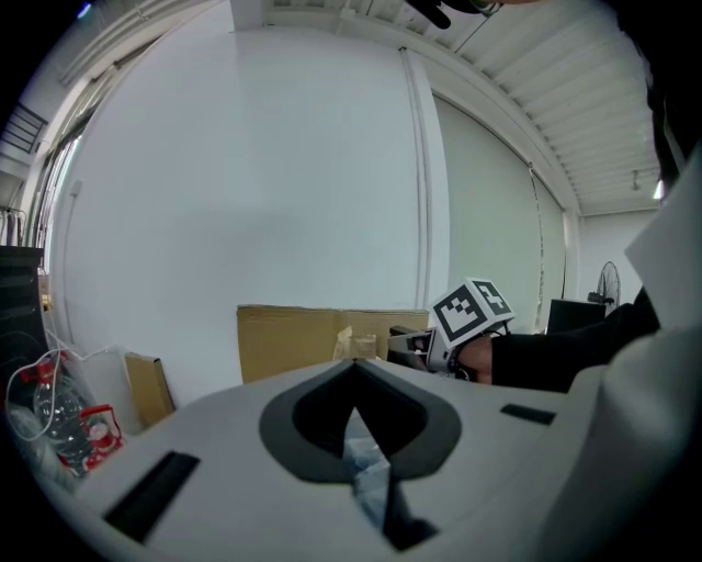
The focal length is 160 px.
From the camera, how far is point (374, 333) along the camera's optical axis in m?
0.51

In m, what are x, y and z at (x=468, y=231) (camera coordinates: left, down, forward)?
(-0.676, -0.286, 0.825)

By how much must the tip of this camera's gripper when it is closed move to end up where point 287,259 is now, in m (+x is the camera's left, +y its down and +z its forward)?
(0.199, -0.114, 0.358)

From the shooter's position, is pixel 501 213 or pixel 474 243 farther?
pixel 501 213

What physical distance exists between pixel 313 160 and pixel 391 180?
28.1cm

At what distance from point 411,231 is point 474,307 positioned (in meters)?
0.46

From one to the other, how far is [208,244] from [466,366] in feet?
2.17

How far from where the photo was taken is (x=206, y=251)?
0.40 m

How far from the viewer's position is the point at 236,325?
1.414 ft

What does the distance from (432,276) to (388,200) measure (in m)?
0.31

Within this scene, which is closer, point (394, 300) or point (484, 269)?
point (394, 300)

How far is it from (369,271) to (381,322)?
0.547 feet

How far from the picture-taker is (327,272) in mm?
499

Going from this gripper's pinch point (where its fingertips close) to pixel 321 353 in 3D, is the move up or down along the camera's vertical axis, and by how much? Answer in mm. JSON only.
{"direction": "down", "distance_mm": 173}

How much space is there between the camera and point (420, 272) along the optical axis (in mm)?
569

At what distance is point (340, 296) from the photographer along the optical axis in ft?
1.68

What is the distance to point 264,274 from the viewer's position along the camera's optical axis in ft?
1.49

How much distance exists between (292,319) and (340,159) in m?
0.55

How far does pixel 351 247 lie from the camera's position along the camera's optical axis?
515mm

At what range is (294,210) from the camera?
0.47 meters

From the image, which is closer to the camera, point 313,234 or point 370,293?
point 313,234

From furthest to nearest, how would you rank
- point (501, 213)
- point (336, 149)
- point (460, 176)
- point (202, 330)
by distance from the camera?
point (501, 213) > point (460, 176) > point (336, 149) > point (202, 330)

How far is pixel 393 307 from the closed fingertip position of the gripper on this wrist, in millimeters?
466

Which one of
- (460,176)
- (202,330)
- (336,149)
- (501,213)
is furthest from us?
(501,213)

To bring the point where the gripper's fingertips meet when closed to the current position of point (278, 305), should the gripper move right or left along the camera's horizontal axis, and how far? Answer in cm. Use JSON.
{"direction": "left", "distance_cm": 23.0}

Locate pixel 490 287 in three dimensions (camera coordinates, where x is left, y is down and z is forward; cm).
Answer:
(-18.5, 0.9, 18.3)

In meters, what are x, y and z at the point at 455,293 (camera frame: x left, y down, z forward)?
(-0.126, 0.016, 0.182)
